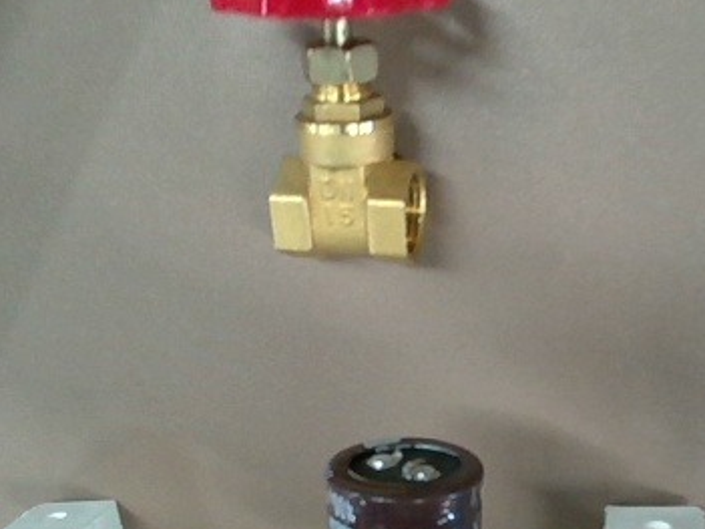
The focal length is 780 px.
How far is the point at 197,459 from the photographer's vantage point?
0.238 meters

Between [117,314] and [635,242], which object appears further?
[117,314]

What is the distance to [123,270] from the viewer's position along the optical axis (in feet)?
0.772

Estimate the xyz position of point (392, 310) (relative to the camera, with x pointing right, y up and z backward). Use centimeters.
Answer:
(1.1, -1.3, -21.2)

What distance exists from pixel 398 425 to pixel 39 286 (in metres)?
0.115

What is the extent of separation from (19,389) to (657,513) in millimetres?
194

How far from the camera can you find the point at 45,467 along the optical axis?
255 mm

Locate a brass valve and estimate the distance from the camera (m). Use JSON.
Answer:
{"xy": [332, 155], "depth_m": 0.183}

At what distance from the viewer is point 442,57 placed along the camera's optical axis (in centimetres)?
19.8

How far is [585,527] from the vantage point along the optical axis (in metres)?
0.204

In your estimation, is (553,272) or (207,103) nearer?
(553,272)

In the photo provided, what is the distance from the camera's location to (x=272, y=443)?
0.230 metres

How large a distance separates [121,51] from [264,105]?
4.3 centimetres

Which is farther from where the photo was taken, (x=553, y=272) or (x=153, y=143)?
(x=153, y=143)

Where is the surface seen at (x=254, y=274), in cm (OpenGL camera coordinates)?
(-2.7, -0.3, -22.3)

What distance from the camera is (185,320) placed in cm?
23.2

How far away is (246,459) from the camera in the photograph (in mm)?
233

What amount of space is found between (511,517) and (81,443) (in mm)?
135
